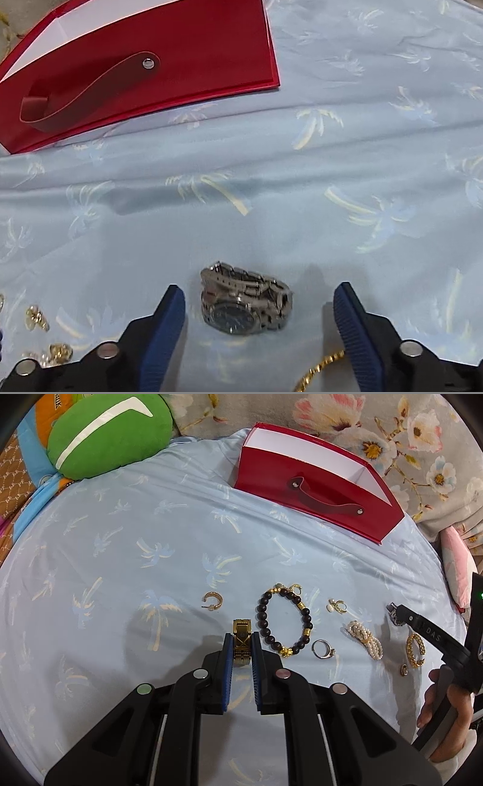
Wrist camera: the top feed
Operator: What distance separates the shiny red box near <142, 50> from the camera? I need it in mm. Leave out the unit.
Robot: 203
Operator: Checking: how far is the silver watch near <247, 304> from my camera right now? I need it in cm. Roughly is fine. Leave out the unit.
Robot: 12
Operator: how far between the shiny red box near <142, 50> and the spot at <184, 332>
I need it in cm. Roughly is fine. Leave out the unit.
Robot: 20
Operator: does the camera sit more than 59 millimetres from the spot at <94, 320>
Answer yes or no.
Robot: yes
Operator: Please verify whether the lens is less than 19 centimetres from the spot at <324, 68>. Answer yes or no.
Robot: no
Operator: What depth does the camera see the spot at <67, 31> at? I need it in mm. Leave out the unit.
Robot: 381
